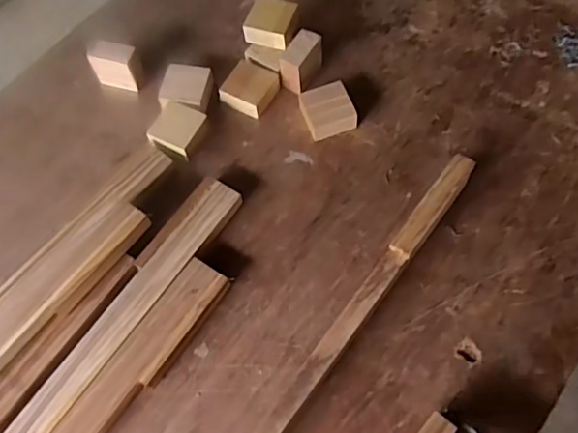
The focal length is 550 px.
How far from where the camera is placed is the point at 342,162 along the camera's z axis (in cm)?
71.3

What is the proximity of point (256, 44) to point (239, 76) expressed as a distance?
0.052 meters

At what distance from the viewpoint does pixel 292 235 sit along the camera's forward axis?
2.230ft

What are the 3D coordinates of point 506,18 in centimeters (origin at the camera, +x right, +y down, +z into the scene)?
(31.4, -28.6, 79.4)

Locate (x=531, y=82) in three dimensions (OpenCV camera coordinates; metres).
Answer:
(0.329, -0.182, 0.748)

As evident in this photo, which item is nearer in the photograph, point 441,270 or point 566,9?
point 441,270

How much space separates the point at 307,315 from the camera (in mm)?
638

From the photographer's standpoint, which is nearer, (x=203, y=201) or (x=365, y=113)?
(x=203, y=201)

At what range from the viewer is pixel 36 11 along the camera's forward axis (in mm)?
1895

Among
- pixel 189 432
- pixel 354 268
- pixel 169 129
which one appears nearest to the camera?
pixel 189 432

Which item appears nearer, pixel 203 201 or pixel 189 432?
pixel 189 432

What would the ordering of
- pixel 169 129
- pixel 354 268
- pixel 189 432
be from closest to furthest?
pixel 189 432 → pixel 354 268 → pixel 169 129

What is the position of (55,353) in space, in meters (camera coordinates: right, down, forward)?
(-0.260, 0.153, 0.614)

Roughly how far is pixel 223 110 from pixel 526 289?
45.2cm

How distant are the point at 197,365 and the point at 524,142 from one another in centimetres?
49.3

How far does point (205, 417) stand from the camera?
598 mm

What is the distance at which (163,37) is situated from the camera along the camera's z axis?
0.813 m

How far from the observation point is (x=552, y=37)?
2.527ft

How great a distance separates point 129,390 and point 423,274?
35.6 cm

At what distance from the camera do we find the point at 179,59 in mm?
794

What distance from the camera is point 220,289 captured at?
0.638 metres

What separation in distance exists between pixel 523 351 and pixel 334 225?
0.253 meters

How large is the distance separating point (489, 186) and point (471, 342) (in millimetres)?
202
